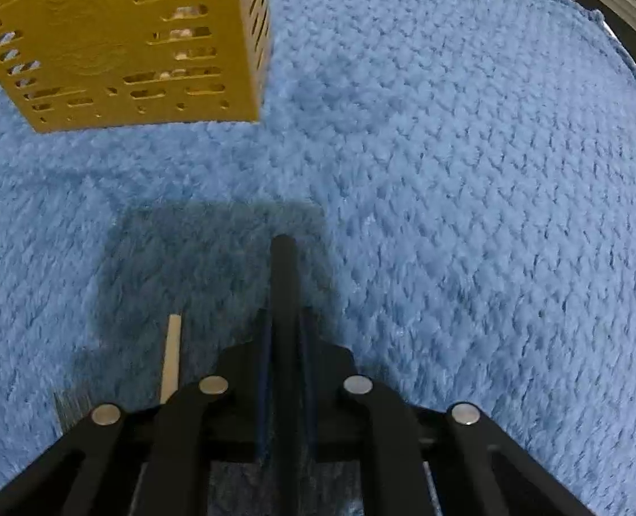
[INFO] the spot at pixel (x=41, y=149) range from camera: 15.5 centimeters.
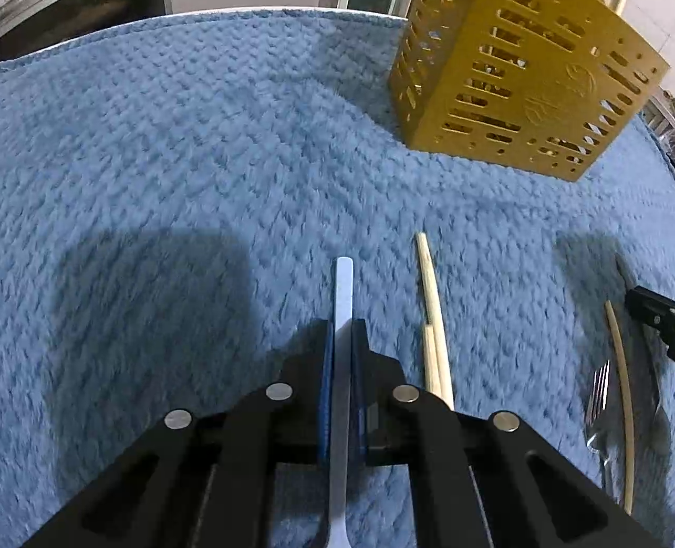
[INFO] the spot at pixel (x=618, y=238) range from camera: 18.6 centimeters.
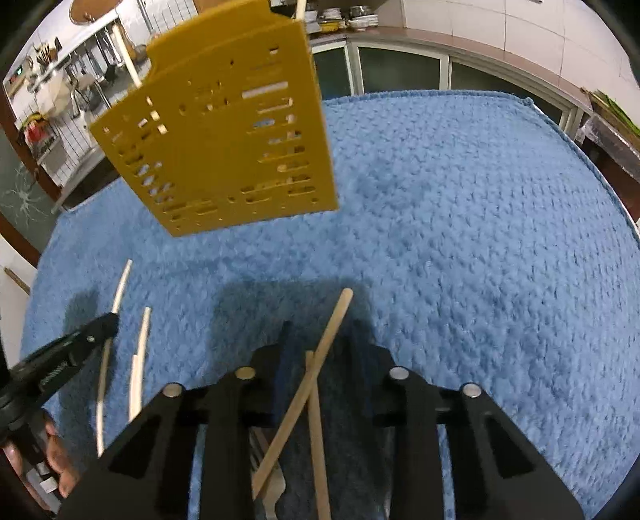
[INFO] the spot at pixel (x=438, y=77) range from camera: 68.0 centimeters.
